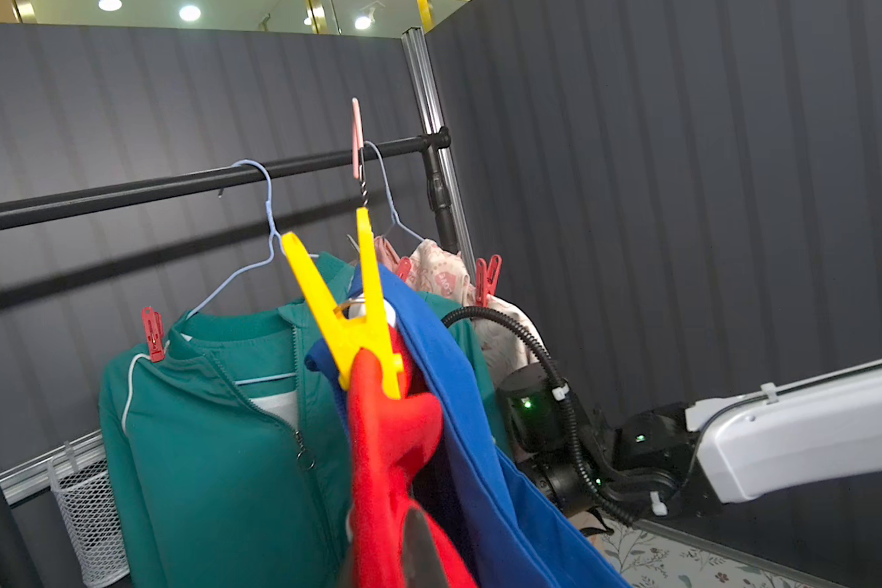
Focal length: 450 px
the white perforated plastic basket at 83,489 end-to-end length: 132 mm.
